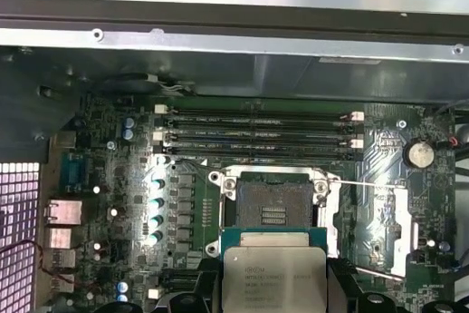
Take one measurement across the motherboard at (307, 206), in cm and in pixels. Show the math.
Real size ≈ 30.5 cm
Opposite edges: (50, 201), (453, 209)
Apparent size = √((453 - 50)² + (209 - 201)²) = 403 px
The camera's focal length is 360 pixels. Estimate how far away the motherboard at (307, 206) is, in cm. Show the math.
Depth = focal length × real size / apparent size = 360 × 30.5 / 403 = 27.2 cm
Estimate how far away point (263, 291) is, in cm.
14.3
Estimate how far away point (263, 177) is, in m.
0.281
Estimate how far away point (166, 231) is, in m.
0.279
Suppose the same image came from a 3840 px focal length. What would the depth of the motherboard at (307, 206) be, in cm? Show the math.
Depth = focal length × real size / apparent size = 3840 × 30.5 / 403 = 290.6 cm
